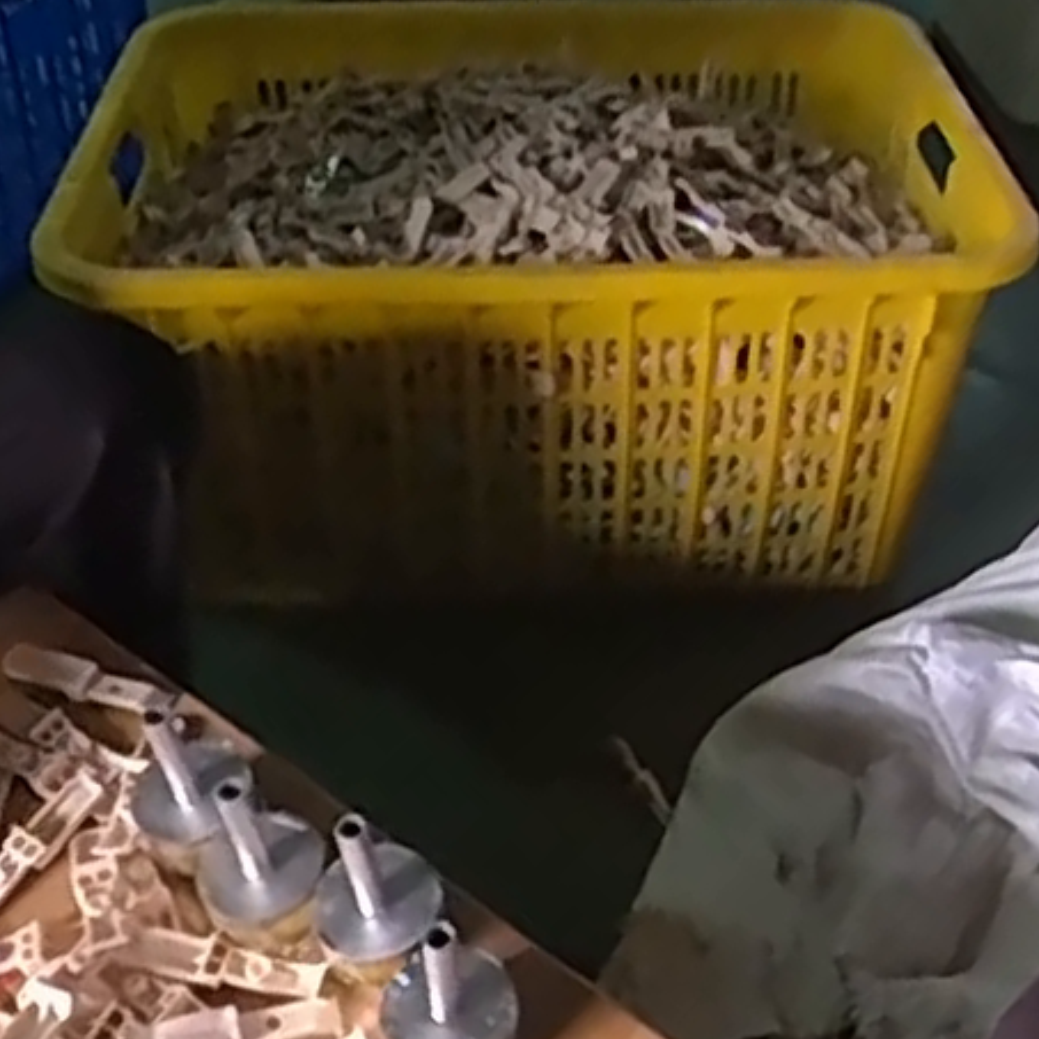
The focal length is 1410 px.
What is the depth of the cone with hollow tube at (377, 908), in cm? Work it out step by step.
Endpoints: (414, 851), (338, 969)
Real span ~ 6.7 cm
Apparent span = sqrt((414 - 338)**2 + (969 - 851)**2) = 140 px
Distance from the camera = focal length * real span / apparent span = 1410 * 6.7 / 140 = 67.5 cm
